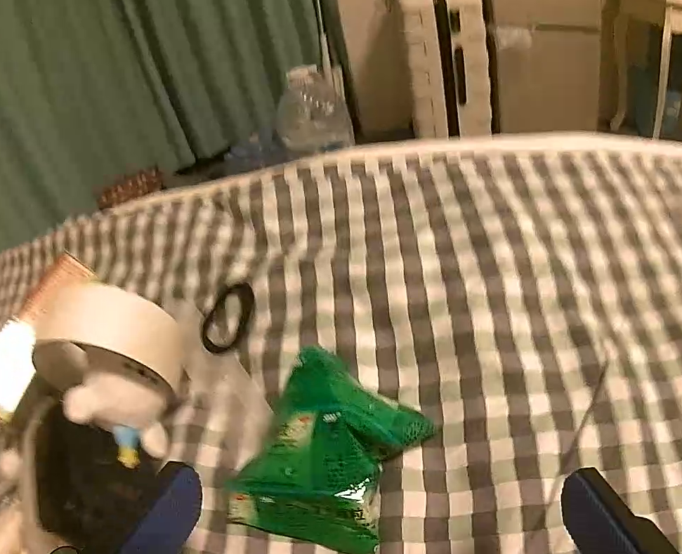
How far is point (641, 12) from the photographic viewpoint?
3.552ft

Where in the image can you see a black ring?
(228, 317)

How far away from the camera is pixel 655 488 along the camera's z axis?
118 millimetres

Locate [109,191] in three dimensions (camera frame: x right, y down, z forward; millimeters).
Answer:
(-889, -356, 1487)

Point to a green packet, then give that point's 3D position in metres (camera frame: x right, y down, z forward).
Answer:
[325,454], at (-0.006, 0.061, 0.142)

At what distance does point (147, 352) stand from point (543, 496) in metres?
0.170

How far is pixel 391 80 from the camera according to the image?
1680 mm

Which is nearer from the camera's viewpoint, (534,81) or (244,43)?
(534,81)

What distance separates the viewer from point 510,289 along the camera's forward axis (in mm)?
196

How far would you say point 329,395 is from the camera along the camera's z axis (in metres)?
0.159

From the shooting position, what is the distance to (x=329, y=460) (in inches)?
5.54

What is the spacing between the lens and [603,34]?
1147 mm

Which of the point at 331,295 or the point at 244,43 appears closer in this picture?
the point at 331,295

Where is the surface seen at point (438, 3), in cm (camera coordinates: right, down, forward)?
(27.3, -86.9, 114.0)

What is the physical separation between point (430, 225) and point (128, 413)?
0.595 ft

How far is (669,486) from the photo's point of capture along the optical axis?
11.6 cm

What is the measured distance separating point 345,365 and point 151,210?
0.739 ft

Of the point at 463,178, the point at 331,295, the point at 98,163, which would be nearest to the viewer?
the point at 331,295

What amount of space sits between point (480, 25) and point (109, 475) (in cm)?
144.9
